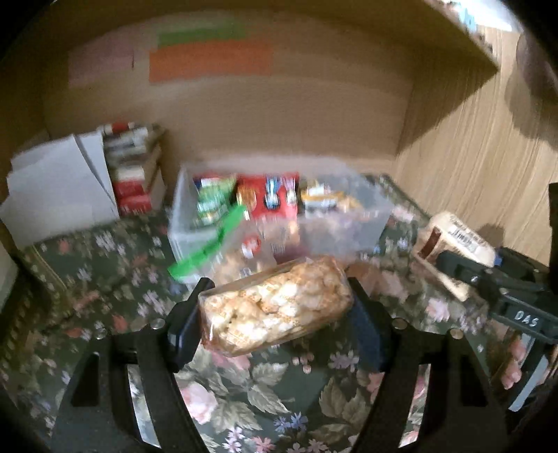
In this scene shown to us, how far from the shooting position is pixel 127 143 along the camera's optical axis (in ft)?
0.703

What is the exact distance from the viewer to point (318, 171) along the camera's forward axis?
0.374m

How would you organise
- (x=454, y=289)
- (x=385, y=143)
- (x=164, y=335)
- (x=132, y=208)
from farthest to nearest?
(x=385, y=143) > (x=132, y=208) > (x=454, y=289) > (x=164, y=335)

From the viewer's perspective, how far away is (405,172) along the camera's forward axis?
0.425 m

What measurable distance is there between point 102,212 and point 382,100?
0.544m

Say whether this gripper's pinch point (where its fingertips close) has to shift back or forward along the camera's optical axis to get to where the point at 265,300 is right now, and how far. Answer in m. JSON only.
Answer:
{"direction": "back", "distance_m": 0.040}

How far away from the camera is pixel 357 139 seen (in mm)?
405

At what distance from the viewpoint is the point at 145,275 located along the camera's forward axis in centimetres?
21.0

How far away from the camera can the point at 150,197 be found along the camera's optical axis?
0.276 metres

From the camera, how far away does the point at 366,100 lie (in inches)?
13.79

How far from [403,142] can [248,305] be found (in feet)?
1.634

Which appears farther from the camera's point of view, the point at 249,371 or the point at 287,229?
the point at 287,229

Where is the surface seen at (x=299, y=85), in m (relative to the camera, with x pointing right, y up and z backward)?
(0.035, 0.242, -0.312)

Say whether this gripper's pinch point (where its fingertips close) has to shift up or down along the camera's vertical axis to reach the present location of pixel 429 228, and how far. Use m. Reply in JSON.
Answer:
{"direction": "up", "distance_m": 0.033}

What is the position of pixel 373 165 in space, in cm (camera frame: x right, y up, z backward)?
(22.2, 14.2, -45.6)

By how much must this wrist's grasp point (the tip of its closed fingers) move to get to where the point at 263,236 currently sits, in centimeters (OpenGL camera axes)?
(-1.4, 2.6, -6.1)

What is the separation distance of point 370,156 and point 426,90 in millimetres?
214

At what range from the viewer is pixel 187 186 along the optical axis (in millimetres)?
259

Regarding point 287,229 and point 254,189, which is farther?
point 254,189

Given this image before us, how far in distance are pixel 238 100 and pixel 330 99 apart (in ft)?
0.547

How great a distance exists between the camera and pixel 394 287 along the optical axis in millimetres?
225

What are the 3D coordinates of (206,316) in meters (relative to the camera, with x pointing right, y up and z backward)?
(-0.031, -0.039, -0.084)

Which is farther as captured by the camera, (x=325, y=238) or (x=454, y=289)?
(x=325, y=238)

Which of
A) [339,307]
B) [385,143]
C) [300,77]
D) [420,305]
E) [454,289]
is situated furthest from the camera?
[385,143]

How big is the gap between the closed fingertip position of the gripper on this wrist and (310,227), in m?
0.092

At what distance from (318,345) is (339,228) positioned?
4.82 inches

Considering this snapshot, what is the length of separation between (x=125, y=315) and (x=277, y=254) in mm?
179
